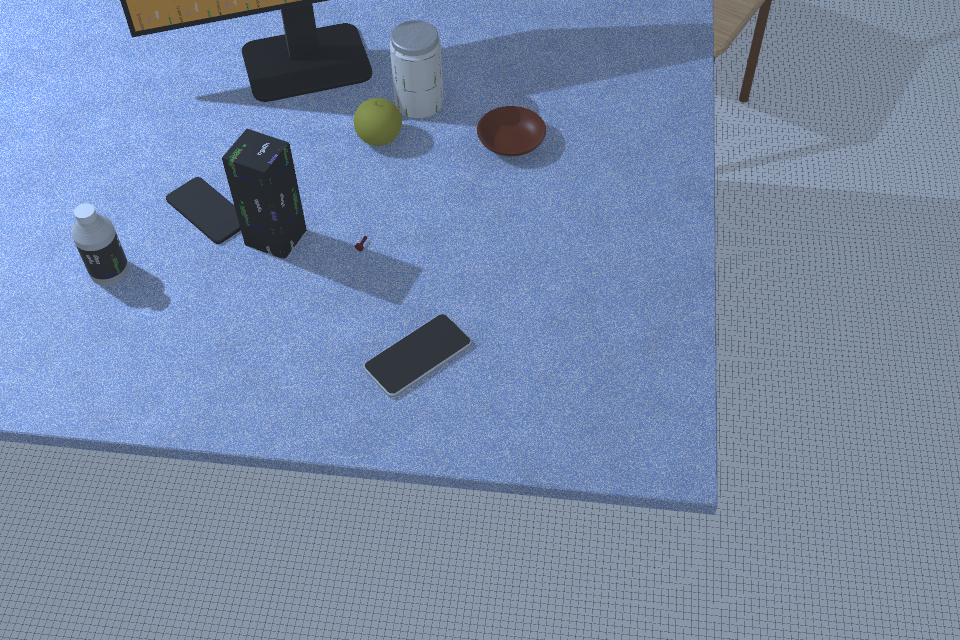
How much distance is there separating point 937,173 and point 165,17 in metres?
2.18

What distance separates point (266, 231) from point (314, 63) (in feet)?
1.50

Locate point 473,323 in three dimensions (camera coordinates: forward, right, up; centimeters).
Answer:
(168.2, -1.0, -0.5)

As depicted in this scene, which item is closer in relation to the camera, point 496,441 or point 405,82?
point 496,441

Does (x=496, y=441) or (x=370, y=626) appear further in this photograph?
(x=370, y=626)

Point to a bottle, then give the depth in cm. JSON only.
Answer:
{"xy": [99, 246], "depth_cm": 166.7}

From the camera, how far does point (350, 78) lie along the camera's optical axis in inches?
79.18

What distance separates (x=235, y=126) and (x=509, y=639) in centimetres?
116.2

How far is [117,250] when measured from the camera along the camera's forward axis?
1702mm

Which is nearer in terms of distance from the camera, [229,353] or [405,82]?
[229,353]

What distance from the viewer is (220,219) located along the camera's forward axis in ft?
5.92

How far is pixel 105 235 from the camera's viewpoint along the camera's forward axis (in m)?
1.67

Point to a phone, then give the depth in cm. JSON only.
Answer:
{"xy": [205, 209], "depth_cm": 182.0}

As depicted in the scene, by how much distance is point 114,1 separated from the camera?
217.1 centimetres

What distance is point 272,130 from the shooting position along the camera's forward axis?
194.4cm

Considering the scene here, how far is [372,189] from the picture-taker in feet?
6.09

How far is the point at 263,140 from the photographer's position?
164.9 cm

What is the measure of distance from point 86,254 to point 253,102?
46.5 centimetres

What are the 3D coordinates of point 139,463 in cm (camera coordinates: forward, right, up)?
(255.6, -78.2, -32.9)
